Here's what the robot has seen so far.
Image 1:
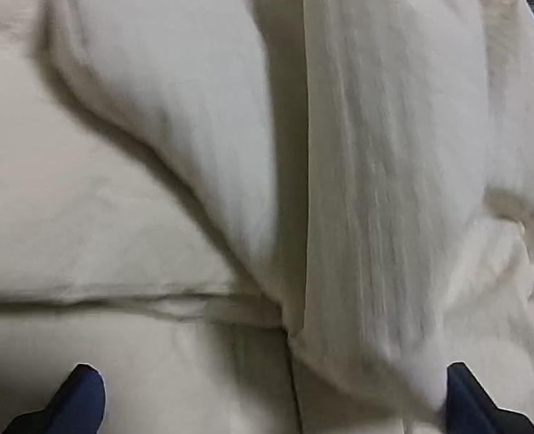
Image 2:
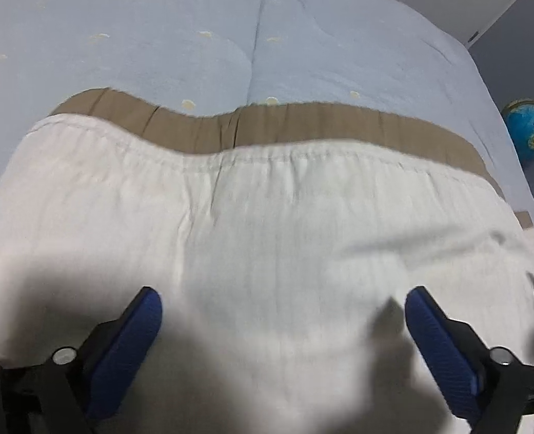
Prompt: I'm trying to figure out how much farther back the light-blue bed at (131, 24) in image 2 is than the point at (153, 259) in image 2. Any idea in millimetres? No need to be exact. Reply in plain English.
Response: Approximately 155 mm.

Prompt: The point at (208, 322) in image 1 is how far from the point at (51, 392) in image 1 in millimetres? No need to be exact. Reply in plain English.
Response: Around 60 mm, point to point.

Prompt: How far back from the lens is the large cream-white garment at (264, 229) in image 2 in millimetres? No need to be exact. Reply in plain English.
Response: Its depth is about 122 mm.

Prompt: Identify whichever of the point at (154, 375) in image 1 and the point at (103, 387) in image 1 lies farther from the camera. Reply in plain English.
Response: The point at (154, 375) in image 1 sits farther back.

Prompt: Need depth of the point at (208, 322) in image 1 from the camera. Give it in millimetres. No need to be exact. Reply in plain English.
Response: 148 mm from the camera.

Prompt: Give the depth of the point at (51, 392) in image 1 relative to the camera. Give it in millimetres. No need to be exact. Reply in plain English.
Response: About 106 mm from the camera.

